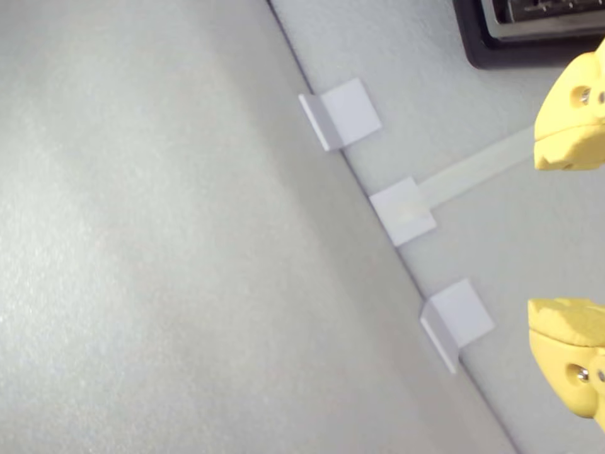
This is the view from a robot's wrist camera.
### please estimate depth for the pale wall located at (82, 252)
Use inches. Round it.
12

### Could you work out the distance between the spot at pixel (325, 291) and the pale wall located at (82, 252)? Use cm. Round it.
21

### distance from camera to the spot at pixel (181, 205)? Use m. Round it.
0.37

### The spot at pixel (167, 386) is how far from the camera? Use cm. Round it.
31

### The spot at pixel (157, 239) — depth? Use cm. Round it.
35

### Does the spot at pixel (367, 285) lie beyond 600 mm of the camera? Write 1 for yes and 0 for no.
0

